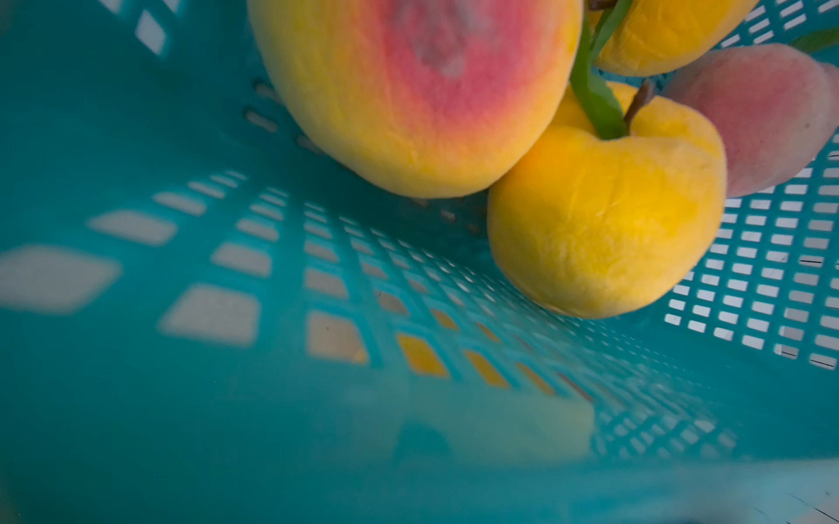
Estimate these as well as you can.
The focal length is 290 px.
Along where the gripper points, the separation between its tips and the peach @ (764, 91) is 8.5 centimetres.
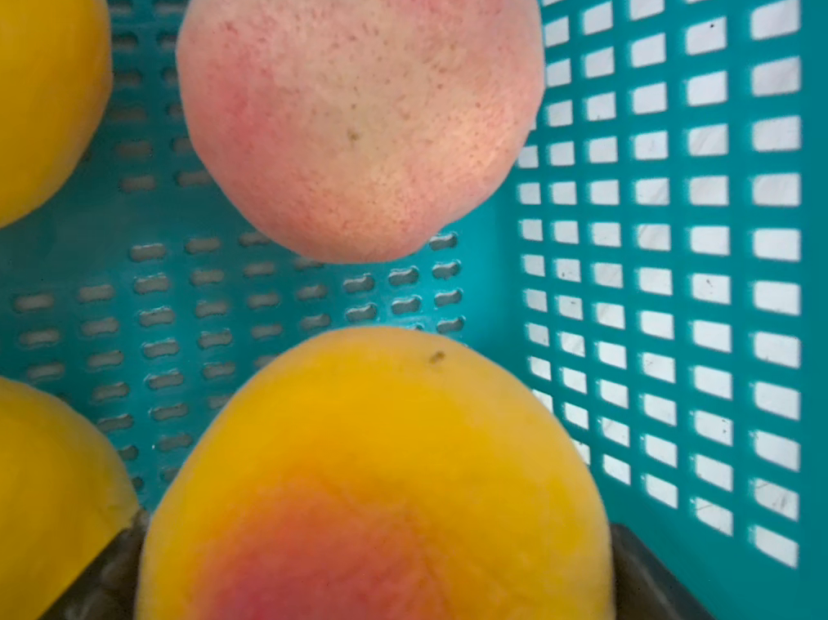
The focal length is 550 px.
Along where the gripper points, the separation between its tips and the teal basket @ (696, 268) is 4.8 centimetres.
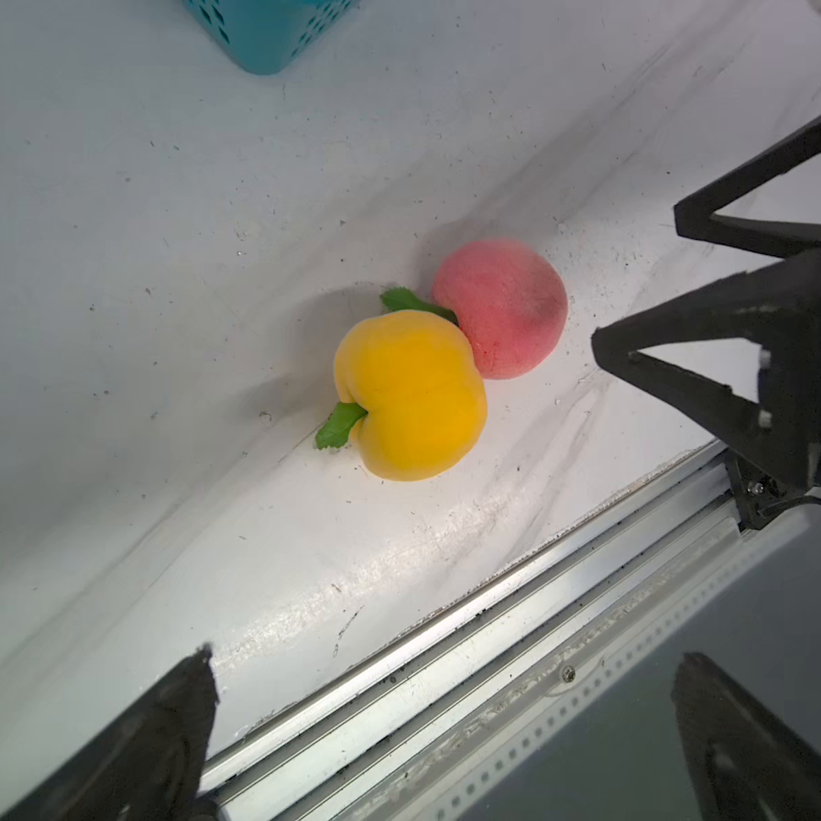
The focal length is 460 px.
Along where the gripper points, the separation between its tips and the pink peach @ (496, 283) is 16.4 centimetres.
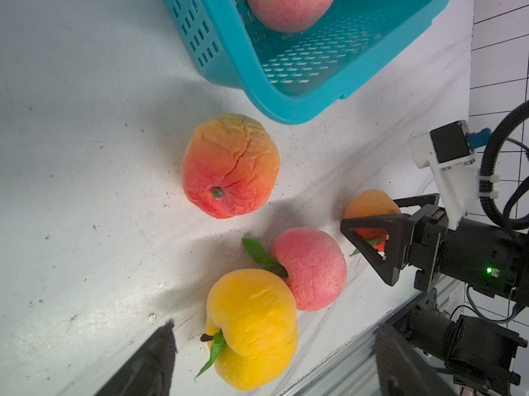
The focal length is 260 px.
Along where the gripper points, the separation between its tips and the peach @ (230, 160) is 8.9 centimetres.
